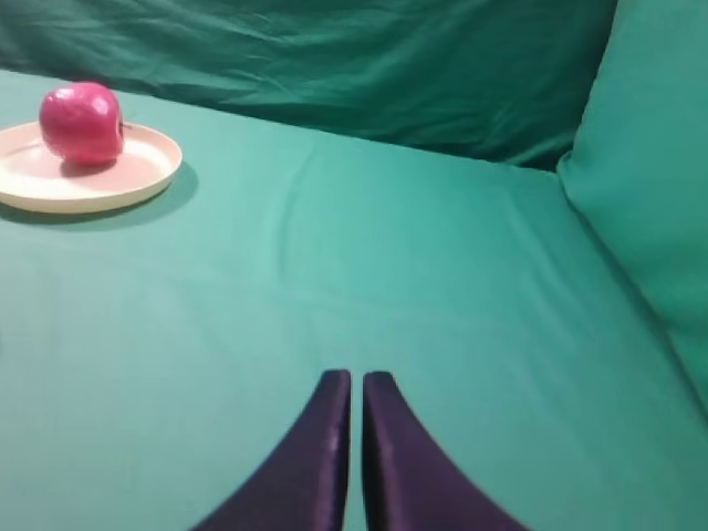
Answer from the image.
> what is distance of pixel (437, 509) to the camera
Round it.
~7 centimetres.
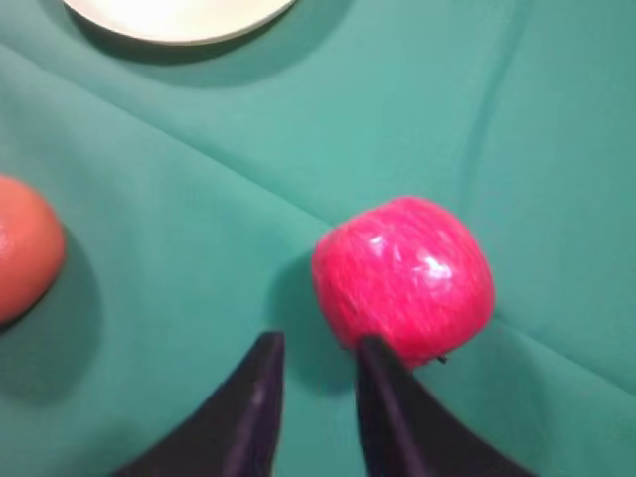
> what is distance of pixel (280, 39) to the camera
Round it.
~33 centimetres.
